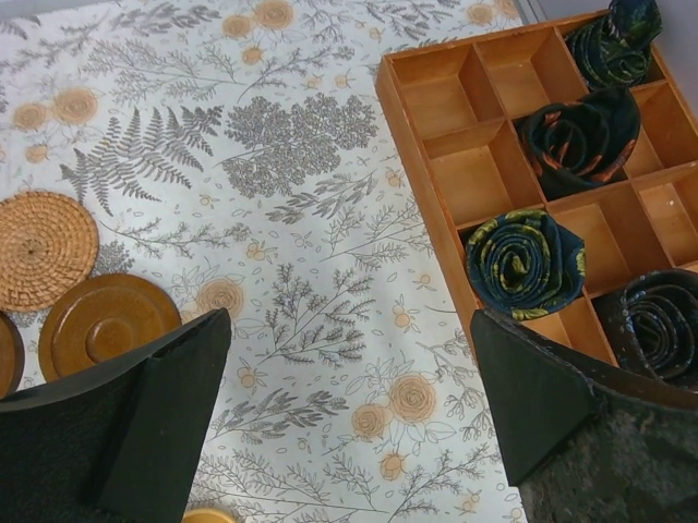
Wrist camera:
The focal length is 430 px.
| closer one (the point at [206, 342], the point at [421, 60]) | The point at [206, 342] |
| the point at [421, 60] to the point at [340, 157] straight line | 11.7 centimeters |
| the point at [281, 175] camera depth | 39.6 centimeters |
